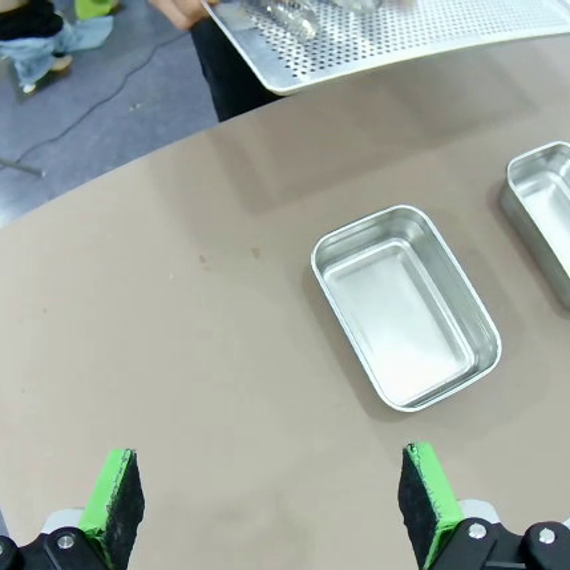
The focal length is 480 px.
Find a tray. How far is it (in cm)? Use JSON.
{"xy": [421, 332], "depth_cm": 46.7}
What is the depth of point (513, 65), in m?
0.562
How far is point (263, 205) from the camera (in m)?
0.527
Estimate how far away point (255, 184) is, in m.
0.536
